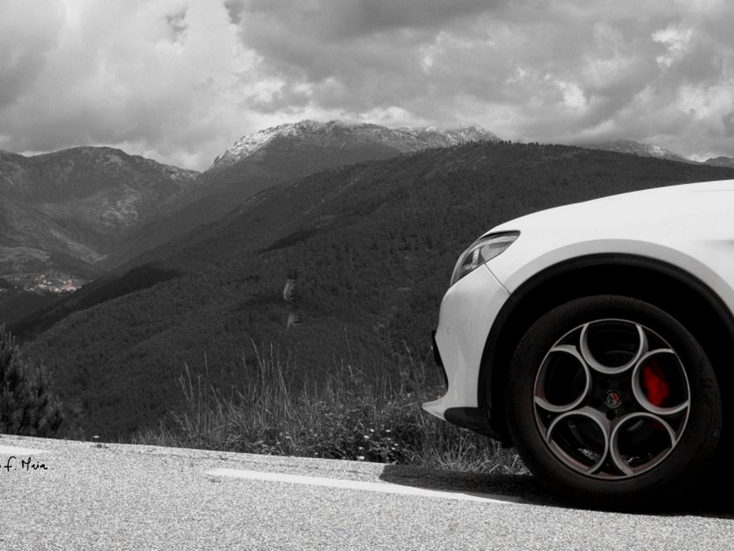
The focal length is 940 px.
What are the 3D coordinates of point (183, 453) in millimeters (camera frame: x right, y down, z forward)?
(-892, 866, 4555)

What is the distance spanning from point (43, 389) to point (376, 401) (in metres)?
29.2

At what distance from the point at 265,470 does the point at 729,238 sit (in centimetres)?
211

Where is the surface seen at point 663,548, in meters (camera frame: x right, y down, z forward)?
(0.87, 0.80, 2.75)

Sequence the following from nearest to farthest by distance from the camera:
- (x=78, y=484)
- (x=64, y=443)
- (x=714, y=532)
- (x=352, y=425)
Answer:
1. (x=714, y=532)
2. (x=78, y=484)
3. (x=64, y=443)
4. (x=352, y=425)

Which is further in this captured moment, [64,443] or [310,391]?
[310,391]

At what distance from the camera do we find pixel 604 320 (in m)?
3.31

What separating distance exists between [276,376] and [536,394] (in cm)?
365

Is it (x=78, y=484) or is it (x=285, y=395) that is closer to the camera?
(x=78, y=484)

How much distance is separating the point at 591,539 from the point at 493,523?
33cm

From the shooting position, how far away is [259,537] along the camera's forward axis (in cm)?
276

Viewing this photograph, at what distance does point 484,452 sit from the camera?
5.13 m

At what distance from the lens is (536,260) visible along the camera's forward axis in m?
3.47

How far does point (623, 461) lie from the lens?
10.7 ft

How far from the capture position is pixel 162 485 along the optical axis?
142 inches

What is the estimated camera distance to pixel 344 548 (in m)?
2.65

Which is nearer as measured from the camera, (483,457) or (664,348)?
(664,348)

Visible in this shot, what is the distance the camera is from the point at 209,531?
283cm

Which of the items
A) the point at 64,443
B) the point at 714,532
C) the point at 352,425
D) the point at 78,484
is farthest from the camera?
the point at 352,425

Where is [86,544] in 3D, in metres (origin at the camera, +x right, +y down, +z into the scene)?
(-0.79, 0.76, 2.63)

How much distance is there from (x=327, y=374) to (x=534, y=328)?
10.9 ft

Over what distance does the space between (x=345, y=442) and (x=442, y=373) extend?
184cm

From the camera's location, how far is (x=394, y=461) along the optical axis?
5.39 m
